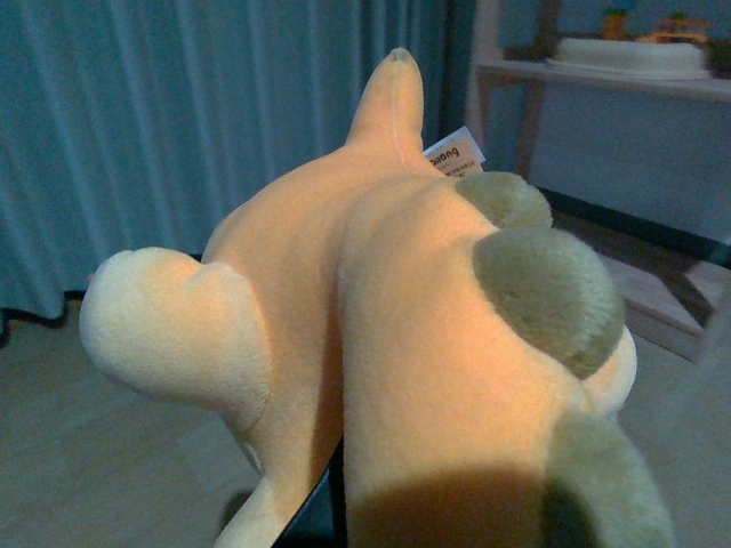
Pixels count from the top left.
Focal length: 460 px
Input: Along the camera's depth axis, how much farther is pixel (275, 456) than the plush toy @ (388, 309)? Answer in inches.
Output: 1.8 inches.
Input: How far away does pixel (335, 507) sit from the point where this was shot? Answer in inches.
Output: 3.2 inches.
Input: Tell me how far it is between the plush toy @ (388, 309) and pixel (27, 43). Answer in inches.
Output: 40.2 inches.
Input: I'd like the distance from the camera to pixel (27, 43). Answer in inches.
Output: 31.0 inches.
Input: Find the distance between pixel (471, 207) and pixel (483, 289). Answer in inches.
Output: 0.7 inches.
